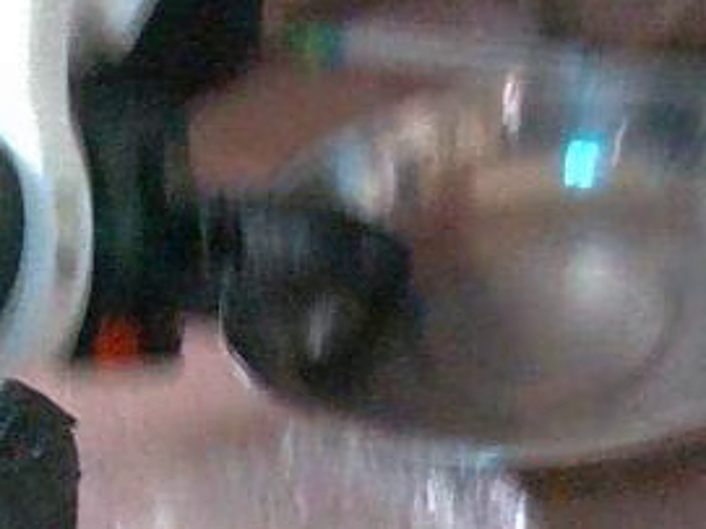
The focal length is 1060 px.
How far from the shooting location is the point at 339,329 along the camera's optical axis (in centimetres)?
27.4

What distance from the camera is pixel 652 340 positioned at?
0.282m

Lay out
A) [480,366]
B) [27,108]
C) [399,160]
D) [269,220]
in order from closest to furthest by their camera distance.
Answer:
1. [27,108]
2. [269,220]
3. [480,366]
4. [399,160]

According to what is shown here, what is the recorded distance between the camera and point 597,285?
306 millimetres

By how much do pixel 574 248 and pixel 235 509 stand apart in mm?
143

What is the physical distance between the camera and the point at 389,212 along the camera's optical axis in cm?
31.9

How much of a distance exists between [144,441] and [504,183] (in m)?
0.140

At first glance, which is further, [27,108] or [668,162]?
[668,162]

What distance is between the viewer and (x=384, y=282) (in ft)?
0.924

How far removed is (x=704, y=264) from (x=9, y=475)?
0.251 metres

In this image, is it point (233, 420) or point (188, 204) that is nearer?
point (188, 204)

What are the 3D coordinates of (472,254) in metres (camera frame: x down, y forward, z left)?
(-0.003, 0.318, -0.036)

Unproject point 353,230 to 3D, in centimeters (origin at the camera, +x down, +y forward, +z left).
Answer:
(-0.8, 26.7, 0.0)

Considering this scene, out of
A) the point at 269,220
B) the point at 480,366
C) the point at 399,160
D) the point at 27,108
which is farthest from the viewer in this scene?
the point at 399,160

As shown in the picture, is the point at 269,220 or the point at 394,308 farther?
the point at 394,308

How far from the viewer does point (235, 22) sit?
0.446 metres

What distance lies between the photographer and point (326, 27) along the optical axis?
49.3cm

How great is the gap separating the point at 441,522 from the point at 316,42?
329mm

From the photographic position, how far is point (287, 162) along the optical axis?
396 millimetres

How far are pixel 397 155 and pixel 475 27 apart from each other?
21.3 cm

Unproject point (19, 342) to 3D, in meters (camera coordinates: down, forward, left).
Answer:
(0.015, 0.204, 0.066)

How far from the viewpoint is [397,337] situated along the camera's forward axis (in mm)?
289

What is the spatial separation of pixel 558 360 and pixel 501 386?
2.0 cm
